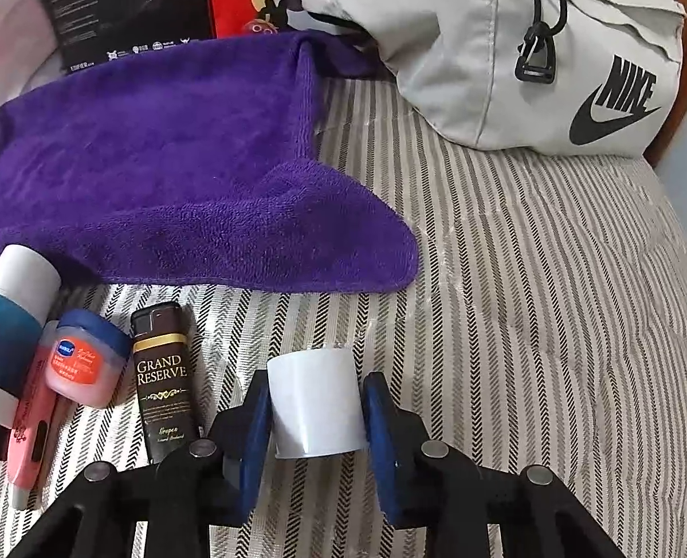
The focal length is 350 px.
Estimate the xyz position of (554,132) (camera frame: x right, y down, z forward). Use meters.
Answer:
(0.137, -0.095, 0.183)

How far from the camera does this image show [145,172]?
17.8cm

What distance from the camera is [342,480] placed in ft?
0.348

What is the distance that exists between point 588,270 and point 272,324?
0.564ft

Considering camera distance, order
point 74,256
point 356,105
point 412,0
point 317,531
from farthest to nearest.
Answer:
point 356,105 > point 412,0 > point 74,256 > point 317,531

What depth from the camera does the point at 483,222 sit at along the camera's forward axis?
17.6 cm

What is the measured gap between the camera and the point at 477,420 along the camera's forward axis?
4.73 inches

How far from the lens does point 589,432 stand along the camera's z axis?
0.117 meters

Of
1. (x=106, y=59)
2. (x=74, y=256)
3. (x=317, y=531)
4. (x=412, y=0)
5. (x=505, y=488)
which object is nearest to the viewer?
(x=505, y=488)

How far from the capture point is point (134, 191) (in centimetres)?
17.0

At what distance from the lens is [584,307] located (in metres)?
0.152

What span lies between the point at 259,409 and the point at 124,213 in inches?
3.57

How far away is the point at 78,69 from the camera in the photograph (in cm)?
28.0

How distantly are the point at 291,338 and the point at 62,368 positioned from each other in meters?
0.094

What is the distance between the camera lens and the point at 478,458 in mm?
112

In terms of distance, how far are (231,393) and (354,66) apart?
0.252m

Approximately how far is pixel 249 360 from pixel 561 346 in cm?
13.8

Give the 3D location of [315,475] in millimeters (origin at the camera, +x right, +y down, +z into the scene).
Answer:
(-8, 67, 106)

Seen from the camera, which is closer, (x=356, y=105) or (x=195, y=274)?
(x=195, y=274)

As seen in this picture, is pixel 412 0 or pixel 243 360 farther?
pixel 412 0

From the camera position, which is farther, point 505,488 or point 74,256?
point 74,256

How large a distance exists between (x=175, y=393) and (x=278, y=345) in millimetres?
44

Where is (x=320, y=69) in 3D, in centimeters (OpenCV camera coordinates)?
(-1.6, -16.8, 24.6)
